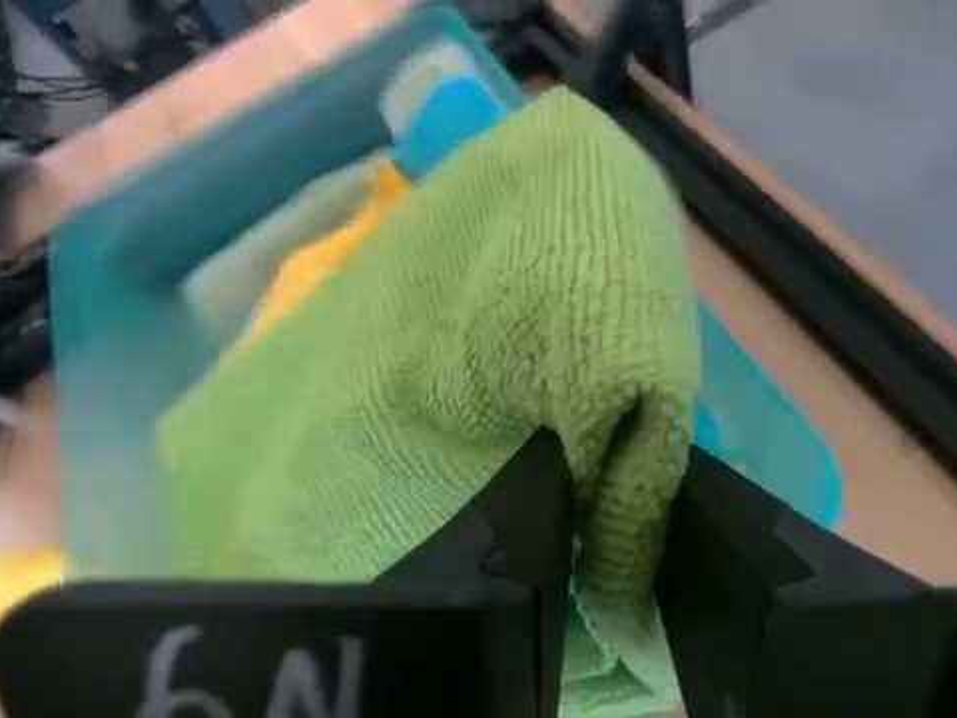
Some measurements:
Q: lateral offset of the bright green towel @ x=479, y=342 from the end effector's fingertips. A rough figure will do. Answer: 2 cm to the left.
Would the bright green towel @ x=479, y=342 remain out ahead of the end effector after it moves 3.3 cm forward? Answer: No.
